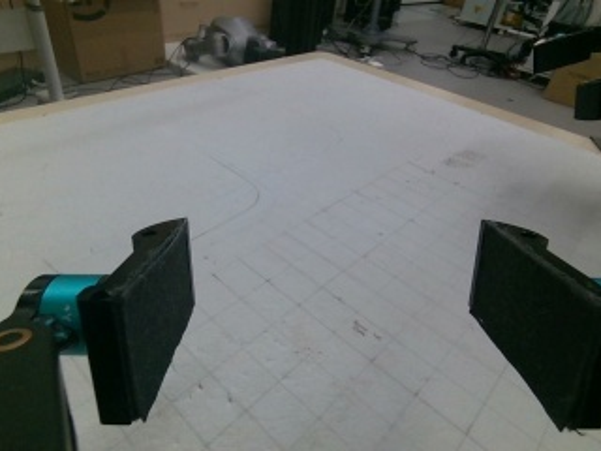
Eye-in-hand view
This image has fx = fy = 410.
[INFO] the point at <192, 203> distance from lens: 0.28 metres
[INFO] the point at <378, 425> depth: 0.17 metres
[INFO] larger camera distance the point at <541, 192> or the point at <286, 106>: the point at <286, 106>
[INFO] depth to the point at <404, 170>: 0.35 metres
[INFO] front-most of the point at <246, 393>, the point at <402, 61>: the point at <246, 393>
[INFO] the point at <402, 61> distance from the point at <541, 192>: 3.12 metres
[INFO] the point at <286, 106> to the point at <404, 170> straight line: 0.16 metres
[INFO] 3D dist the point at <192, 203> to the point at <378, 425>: 0.18 metres
